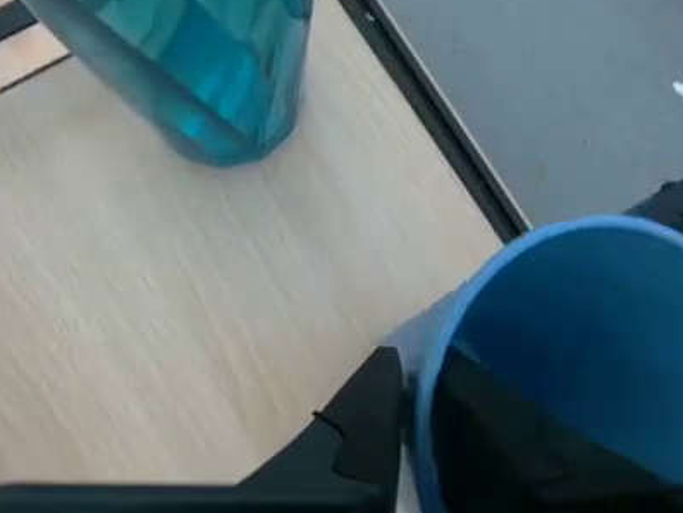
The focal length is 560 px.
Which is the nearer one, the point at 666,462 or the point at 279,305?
the point at 666,462

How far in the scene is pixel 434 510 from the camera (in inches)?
3.34

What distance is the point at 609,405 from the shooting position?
0.459ft

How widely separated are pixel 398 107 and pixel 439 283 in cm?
7.3

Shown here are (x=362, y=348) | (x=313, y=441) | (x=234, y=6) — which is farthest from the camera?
(x=362, y=348)

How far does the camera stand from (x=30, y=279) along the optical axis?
20.7 cm

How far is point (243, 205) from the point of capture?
0.214 meters

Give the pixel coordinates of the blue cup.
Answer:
(615, 374)

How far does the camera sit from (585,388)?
147 millimetres

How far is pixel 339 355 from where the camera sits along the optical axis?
203 mm

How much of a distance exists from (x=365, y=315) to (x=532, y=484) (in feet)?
0.493

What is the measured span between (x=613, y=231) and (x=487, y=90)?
1.315m

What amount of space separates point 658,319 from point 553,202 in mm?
1229

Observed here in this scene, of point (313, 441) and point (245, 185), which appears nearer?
point (313, 441)

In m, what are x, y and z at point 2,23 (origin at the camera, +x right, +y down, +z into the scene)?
(-0.113, -0.078, 0.190)

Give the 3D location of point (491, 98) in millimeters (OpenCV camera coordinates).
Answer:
(358, -375, 1323)

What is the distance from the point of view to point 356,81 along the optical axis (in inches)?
8.89

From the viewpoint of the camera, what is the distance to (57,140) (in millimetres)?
218
